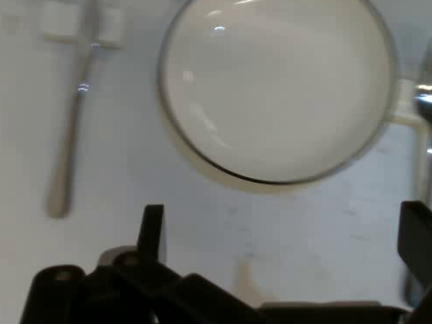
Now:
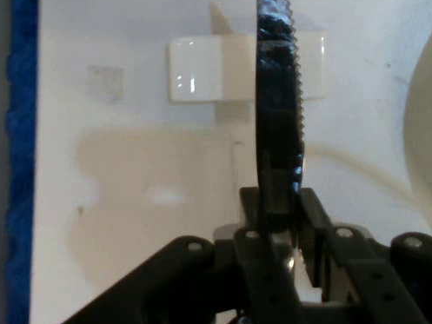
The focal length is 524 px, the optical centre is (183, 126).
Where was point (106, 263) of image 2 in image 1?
out of view
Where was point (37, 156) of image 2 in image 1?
out of view
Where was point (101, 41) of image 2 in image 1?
out of view
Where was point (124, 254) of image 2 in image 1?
out of view
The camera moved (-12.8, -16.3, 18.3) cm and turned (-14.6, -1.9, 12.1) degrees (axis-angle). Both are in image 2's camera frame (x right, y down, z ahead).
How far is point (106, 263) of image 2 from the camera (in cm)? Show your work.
Match in image 1: out of view, so can't triangulate
Depth ≈ 28.6 cm
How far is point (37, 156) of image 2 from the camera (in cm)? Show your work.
Match in image 1: out of view, so can't triangulate
Depth ≈ 28.8 cm
